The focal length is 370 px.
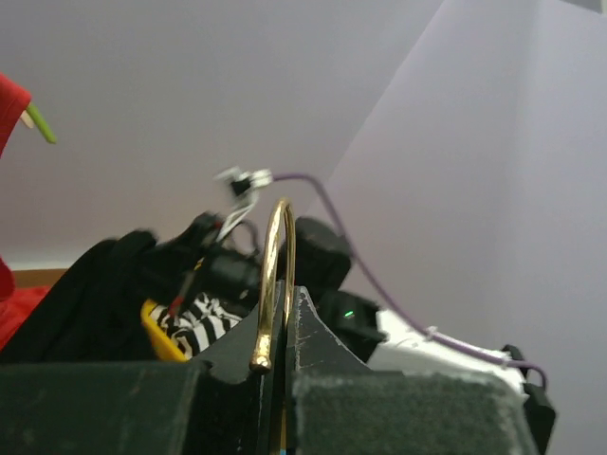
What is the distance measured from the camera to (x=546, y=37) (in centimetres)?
75.6

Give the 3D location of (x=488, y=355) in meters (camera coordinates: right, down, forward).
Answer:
(0.205, 0.143, 0.419)

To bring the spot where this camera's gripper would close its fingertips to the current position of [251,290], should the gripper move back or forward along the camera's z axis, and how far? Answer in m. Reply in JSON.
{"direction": "forward", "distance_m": 0.223}

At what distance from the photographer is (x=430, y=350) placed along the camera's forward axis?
1.300ft

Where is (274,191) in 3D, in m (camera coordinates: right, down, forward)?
(-0.096, -0.109, 1.021)

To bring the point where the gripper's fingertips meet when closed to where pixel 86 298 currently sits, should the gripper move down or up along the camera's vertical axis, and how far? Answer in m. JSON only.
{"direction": "down", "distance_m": 0.044}

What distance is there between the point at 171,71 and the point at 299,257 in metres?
0.48

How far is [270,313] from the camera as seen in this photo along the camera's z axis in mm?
106

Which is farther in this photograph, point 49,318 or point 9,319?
point 9,319

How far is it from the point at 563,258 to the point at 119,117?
0.88 m

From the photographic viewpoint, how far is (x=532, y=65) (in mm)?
772

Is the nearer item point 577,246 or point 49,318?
point 49,318

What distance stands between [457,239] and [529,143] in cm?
25.4

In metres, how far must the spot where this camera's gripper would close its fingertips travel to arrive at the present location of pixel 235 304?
0.24

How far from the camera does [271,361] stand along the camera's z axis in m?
0.08

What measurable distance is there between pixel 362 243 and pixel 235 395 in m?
1.01

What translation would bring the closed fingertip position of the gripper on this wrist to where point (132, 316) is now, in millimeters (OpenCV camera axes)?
(-176, 65, 233)

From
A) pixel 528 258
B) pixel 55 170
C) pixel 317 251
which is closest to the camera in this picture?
pixel 317 251

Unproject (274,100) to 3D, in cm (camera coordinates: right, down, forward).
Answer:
(-7.7, -28.8, 81.3)

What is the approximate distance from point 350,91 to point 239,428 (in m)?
0.96

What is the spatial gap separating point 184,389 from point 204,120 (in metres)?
0.78

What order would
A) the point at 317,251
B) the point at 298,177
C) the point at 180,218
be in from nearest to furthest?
the point at 317,251 → the point at 180,218 → the point at 298,177

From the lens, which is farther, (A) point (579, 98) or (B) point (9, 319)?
(A) point (579, 98)

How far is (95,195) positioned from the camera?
28.22 inches

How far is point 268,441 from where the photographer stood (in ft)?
0.23

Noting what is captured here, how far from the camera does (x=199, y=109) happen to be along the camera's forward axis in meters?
0.73

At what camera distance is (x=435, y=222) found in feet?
2.96
